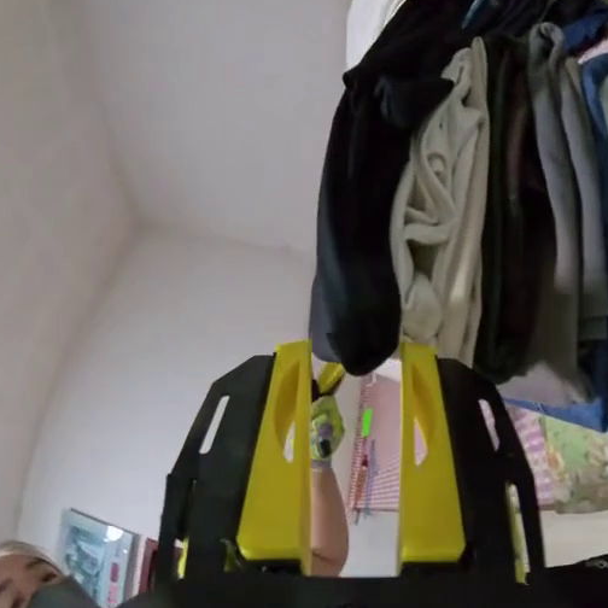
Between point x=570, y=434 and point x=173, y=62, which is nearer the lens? point x=570, y=434
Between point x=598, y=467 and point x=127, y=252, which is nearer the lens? point x=598, y=467
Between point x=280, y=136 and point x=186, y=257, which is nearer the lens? point x=280, y=136
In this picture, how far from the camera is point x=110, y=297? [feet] around 7.9 feet
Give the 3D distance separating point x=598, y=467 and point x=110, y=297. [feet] around 9.2 feet
